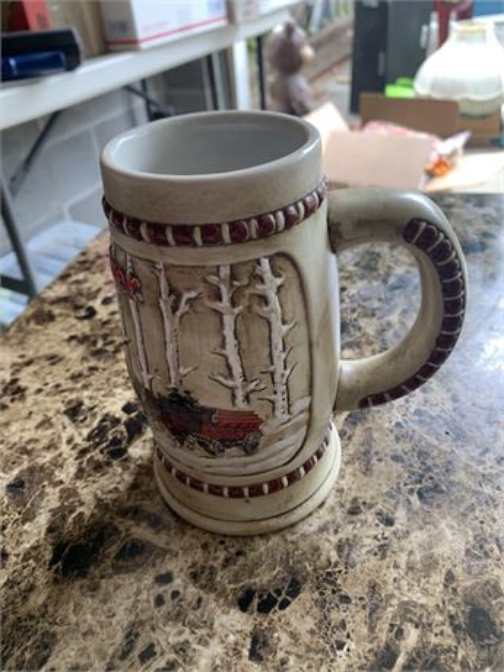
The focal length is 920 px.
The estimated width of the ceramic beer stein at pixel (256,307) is 0.128 m.
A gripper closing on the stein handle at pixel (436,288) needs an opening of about 0.052 m.
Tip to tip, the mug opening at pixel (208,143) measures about 0.084 m.
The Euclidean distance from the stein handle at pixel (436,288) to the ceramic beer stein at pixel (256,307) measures 0.074 m.
